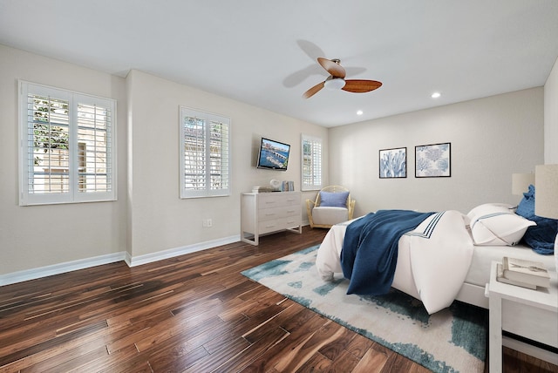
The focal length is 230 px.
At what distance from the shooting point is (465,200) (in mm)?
4395

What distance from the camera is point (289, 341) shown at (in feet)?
5.41

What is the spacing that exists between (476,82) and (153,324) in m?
5.04

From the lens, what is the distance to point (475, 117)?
167 inches

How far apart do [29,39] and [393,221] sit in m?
4.28

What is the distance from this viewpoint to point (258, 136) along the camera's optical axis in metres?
4.72

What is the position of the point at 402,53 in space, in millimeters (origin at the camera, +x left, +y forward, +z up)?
(-1434, 2729, 1546)

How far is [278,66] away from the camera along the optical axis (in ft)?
9.99

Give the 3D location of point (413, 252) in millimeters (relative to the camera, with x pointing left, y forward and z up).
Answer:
(-1102, 1921, -539)

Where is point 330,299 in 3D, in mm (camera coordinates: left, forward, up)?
(-477, 2197, -1057)

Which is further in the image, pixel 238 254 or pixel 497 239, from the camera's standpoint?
pixel 238 254

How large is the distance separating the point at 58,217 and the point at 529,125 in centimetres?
692

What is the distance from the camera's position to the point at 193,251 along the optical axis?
3715mm

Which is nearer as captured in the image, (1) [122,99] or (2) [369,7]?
(2) [369,7]

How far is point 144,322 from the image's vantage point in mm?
1885

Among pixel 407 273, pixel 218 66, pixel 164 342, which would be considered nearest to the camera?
pixel 164 342

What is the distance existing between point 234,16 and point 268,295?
8.64 feet

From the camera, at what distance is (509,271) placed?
4.31ft

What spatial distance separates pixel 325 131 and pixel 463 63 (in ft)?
11.9

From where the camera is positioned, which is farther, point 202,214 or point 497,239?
point 202,214

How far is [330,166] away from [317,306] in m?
4.82

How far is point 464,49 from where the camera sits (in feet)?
8.67

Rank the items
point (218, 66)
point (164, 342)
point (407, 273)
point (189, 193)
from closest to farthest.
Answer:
point (164, 342) → point (407, 273) → point (218, 66) → point (189, 193)
